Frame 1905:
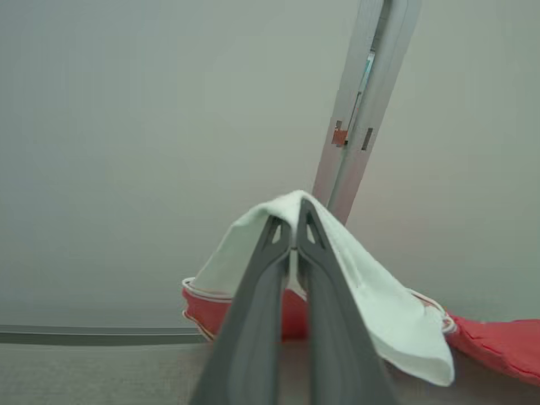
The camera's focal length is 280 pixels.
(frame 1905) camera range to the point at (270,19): 12.3 in.
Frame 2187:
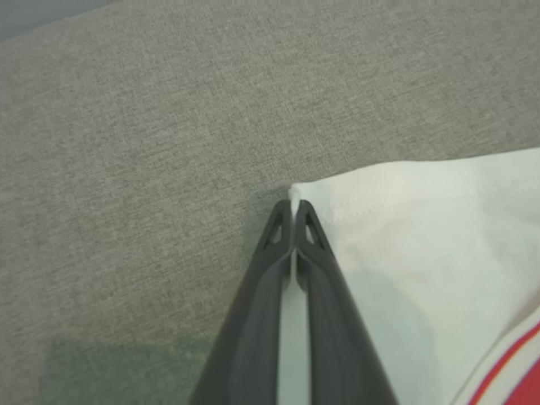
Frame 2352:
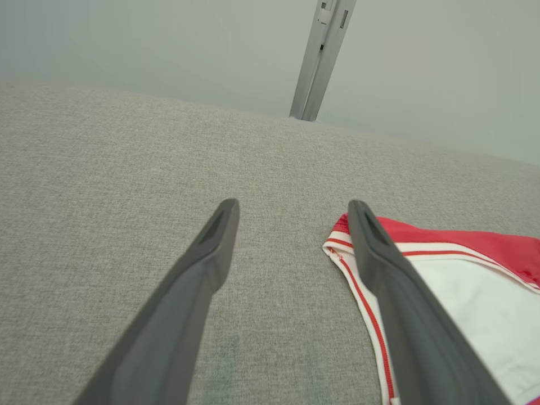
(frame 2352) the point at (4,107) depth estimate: 11.4 in.
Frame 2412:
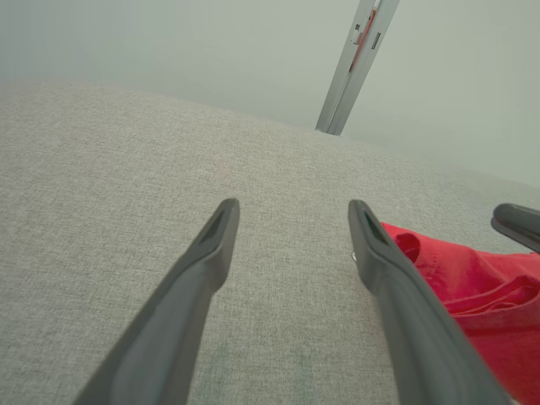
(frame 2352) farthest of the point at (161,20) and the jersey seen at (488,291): The point at (161,20).
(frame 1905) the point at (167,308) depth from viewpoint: 19.7 in.
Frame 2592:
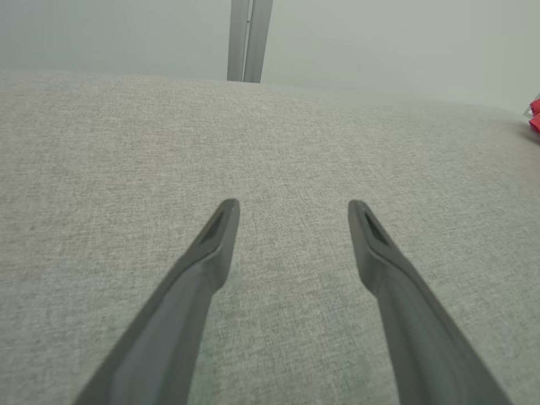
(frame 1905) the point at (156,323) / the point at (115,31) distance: 18.4 in.
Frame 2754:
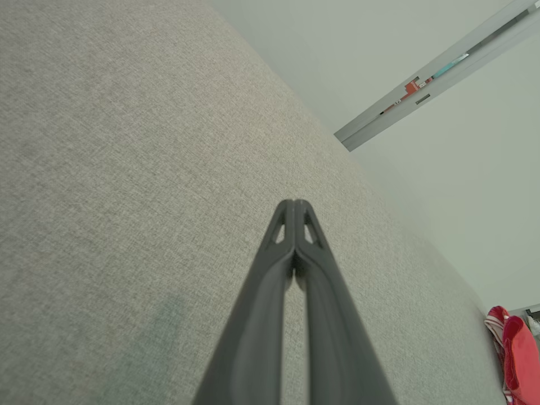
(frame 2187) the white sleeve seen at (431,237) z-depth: 4.3 in.
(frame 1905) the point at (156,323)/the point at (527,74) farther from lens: The point at (156,323).
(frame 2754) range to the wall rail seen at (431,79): 23.8 in.
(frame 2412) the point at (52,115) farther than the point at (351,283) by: 3.3 in.
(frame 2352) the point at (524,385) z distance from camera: 6.2 in.
